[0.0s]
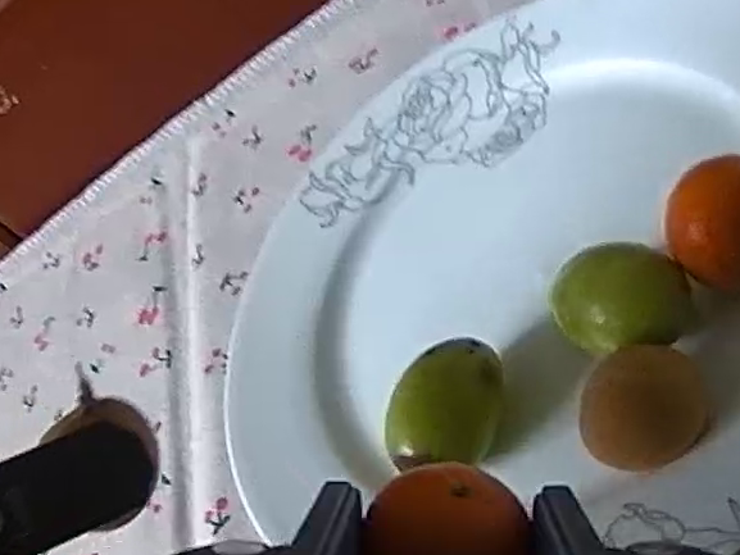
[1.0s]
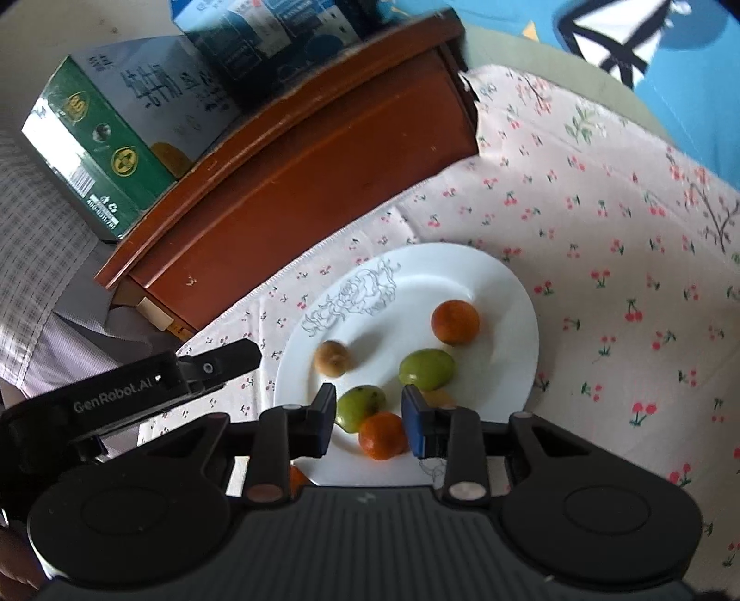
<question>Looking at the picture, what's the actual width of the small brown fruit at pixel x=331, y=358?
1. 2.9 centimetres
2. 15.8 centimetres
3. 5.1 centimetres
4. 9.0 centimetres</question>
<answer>1. 2.9 centimetres</answer>
